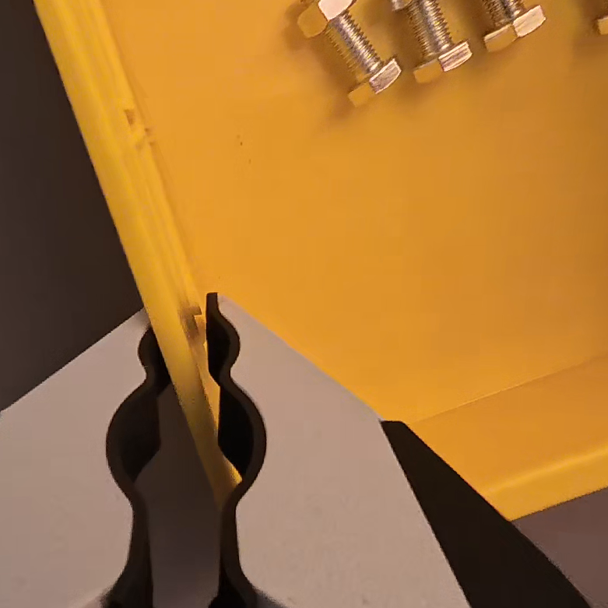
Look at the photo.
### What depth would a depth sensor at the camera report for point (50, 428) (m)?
0.088

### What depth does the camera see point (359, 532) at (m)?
0.078

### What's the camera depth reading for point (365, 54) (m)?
0.205

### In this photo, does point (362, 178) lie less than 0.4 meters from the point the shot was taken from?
Yes.

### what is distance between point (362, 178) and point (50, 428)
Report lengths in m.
0.154

